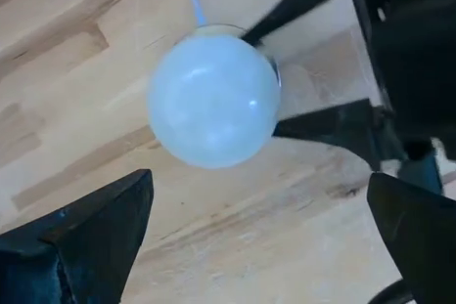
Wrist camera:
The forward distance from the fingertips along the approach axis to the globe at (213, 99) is 33 millimetres.
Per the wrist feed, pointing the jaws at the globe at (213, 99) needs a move up.
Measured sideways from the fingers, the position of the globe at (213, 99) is 14 millimetres to the left.
